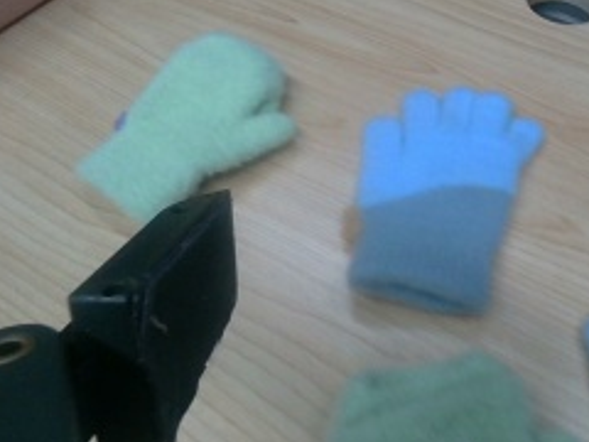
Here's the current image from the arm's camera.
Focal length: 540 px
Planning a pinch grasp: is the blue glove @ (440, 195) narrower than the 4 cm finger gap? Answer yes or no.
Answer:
No
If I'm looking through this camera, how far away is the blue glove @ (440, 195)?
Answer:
24.2 cm
